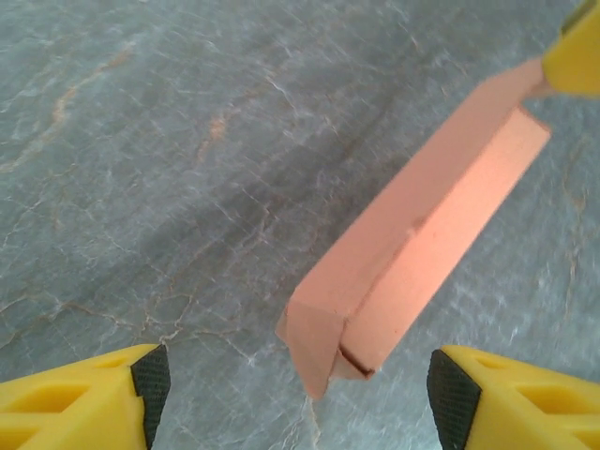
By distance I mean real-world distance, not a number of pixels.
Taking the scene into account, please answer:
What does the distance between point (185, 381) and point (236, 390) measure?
0.031 m

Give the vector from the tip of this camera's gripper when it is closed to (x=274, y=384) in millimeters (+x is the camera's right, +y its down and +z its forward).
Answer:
(-14, 60, 125)

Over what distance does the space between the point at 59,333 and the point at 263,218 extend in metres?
0.141

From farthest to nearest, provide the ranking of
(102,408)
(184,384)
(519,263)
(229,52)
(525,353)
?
(229,52) > (519,263) > (525,353) > (184,384) > (102,408)

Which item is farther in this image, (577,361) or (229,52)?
(229,52)

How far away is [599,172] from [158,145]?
1.151ft

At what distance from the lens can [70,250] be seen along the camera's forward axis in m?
0.232

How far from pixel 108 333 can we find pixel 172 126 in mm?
149

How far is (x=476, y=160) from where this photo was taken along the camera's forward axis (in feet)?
0.450

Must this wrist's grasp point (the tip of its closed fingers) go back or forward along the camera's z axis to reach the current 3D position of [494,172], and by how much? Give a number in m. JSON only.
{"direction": "forward", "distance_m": 0.045}

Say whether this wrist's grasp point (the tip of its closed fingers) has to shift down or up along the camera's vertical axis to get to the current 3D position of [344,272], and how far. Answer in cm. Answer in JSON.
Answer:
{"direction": "up", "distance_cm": 1.8}

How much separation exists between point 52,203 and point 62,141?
48mm

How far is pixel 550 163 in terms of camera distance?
0.980 feet

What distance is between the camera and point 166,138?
0.267 m

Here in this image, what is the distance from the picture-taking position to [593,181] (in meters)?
0.297

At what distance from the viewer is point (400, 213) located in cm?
14.0

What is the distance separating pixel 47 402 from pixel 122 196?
0.651 ft

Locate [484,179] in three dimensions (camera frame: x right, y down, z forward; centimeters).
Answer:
(7.1, -1.7, 13.8)

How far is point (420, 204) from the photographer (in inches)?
5.41

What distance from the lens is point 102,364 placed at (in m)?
0.078

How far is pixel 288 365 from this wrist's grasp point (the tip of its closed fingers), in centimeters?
13.9

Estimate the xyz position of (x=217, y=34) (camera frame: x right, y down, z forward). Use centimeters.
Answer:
(-6.5, -16.0, 30.6)

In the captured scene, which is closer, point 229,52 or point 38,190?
point 38,190

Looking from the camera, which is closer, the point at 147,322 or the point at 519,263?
the point at 147,322

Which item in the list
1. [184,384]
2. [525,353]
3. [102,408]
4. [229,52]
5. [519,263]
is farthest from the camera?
[229,52]

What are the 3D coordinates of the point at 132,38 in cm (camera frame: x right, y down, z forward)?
(-13.1, -15.0, 29.4)

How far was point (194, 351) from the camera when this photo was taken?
22.0 centimetres
